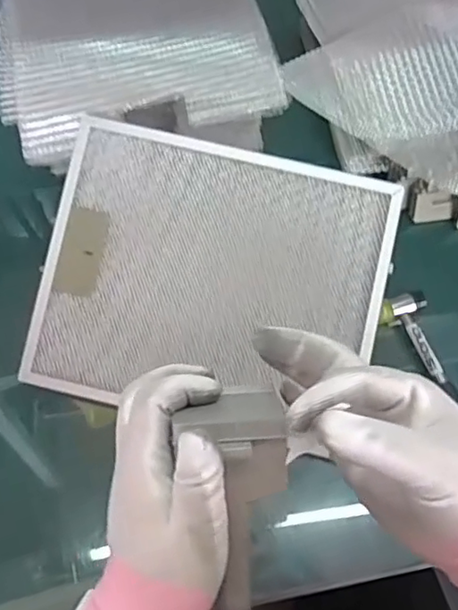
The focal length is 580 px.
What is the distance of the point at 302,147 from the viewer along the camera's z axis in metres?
0.805

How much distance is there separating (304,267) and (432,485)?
0.347 meters

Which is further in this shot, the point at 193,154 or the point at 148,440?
the point at 193,154

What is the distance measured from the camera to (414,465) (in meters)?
0.263

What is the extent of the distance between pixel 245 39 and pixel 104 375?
390mm

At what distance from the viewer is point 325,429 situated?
268mm

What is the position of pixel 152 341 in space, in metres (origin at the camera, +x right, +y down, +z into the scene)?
(-0.078, 0.036, 0.596)

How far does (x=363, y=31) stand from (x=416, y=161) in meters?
0.230

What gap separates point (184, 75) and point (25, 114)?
0.564 ft

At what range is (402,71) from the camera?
763mm

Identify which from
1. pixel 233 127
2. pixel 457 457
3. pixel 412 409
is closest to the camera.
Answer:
pixel 457 457

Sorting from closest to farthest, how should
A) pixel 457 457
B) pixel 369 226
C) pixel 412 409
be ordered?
pixel 457 457
pixel 412 409
pixel 369 226

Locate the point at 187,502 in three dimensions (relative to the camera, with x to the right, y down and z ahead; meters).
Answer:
(-0.021, 0.098, 0.295)

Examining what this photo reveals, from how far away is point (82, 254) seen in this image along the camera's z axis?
597mm

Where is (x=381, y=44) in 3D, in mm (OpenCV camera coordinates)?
(212, -363, 792)

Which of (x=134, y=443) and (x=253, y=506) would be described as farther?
(x=253, y=506)

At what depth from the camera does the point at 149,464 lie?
0.997 ft

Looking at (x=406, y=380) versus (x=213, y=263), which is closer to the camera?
(x=406, y=380)

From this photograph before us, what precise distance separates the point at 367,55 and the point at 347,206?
0.313 meters

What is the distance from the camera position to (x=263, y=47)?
2.030 feet

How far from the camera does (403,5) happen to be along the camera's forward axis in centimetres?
84.2

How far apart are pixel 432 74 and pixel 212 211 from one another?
393 mm

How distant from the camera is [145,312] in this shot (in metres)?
0.597
